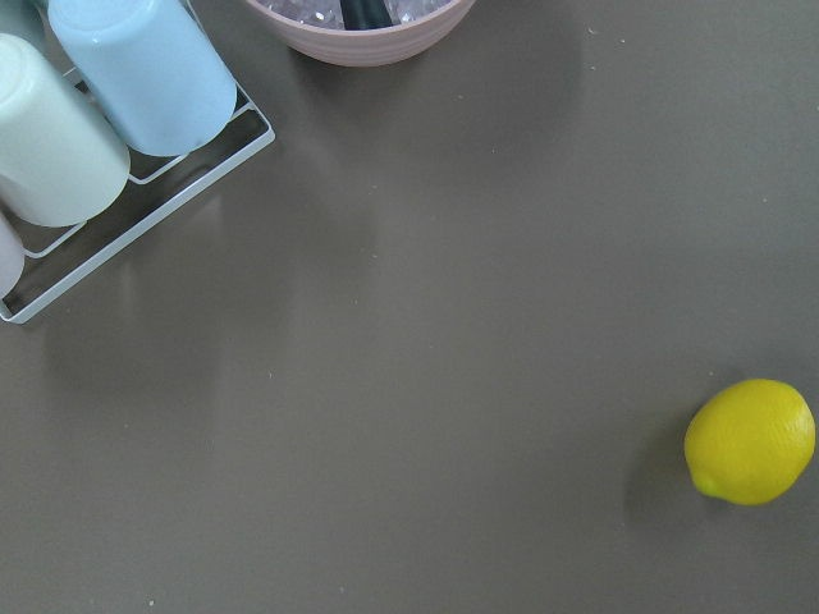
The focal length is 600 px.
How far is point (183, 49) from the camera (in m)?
0.309
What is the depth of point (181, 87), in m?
0.319
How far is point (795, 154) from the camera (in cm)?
44.2
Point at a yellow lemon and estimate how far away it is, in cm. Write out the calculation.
Position in the image: (751, 438)
Edge pixels: (749, 380), (749, 504)
Size in pixels = 504 - 380 = 124 px
Physical size ≈ 7.8 cm
Distance from the camera = focal length * physical size / size in pixels = 600 * 7.8 / 124 = 37.7 cm
